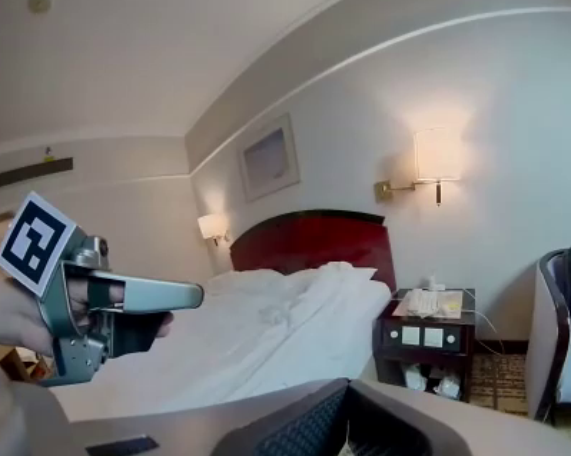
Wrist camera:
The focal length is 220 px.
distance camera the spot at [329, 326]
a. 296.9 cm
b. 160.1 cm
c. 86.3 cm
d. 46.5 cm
c. 86.3 cm
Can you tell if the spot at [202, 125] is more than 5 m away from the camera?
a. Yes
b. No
b. No
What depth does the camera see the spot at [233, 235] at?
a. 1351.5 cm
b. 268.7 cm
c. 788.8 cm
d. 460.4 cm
b. 268.7 cm
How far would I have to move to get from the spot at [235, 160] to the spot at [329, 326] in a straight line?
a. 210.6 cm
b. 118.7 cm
a. 210.6 cm
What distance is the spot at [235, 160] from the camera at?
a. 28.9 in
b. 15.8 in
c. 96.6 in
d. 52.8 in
c. 96.6 in
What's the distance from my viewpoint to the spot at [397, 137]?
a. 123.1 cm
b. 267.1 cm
a. 123.1 cm
